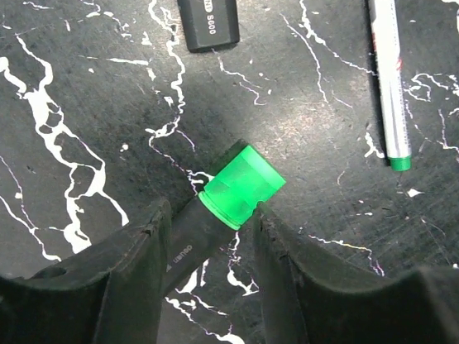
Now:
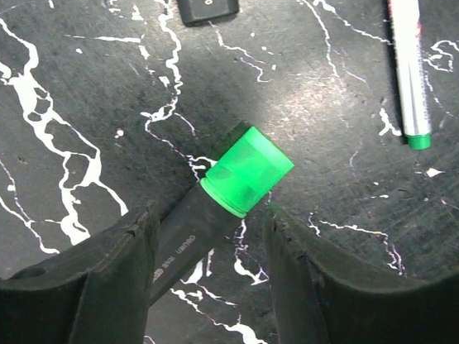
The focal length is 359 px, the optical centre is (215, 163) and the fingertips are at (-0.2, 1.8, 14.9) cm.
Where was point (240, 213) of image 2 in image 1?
[234, 225]
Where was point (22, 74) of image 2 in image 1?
[37, 89]
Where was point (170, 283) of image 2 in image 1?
[166, 291]
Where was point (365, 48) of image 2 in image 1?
[352, 77]
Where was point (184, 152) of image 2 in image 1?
[184, 167]
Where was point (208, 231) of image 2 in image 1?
[204, 241]
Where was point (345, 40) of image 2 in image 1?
[334, 70]
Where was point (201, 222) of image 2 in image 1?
[198, 232]
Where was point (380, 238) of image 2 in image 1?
[365, 253]
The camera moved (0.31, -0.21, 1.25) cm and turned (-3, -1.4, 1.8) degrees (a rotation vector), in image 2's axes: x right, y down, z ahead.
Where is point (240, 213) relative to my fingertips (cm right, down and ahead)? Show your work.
Match in image 1: (234, 225)
Lens distortion: small
Without the rotation = (234, 225) rotated by (3, 1.4, -1.8) degrees = (244, 205)
Parallax in y = 205 - 213 = -8 px, too small to triangulate
Depth by eye ~ 16.5 cm
Right of the camera = (x - centre x) * depth / focal length = (240 - 215) * 16.5 / 359 = 1.1 cm
Down from the camera = (y - centre y) * depth / focal length = (213 - 163) * 16.5 / 359 = 2.3 cm
From the fingertips = (right, down, depth) - fingertips = (1.1, 2.3, 16.5) - (-0.2, 1.8, 14.9) = (1.3, 0.5, 1.6) cm
Would the fingertips close on that exact spot? maybe
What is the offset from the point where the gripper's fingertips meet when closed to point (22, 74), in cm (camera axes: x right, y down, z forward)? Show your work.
Match in image 1: (37, 89)
Lens distortion: small
Without the rotation = (37, 89) rotated by (3, 1.4, -1.8) degrees = (43, 76)
Parallax in x = 43 - 22 = 21 px
Pixels from centre = 43 - 215 = -172 px
Depth = (focal length * move right - pixels from centre * move ahead) / parallax = (359 * 0.31 - (-172) * 1.25) / 21 = (111.29 - (-215)) / 21 = 326.29 / 21 = 15.5 cm
Right of the camera = (x - centre x) * depth / focal length = (22 - 215) * 15.5 / 359 = -8.3 cm
Down from the camera = (y - centre y) * depth / focal length = (74 - 163) * 15.5 / 359 = -3.8 cm
From the fingertips = (right, down, depth) - fingertips = (-8.3, -3.8, 15.5) - (-0.2, 1.8, 14.9) = (-8.1, -5.6, 0.6) cm
Would the fingertips close on that exact spot? no
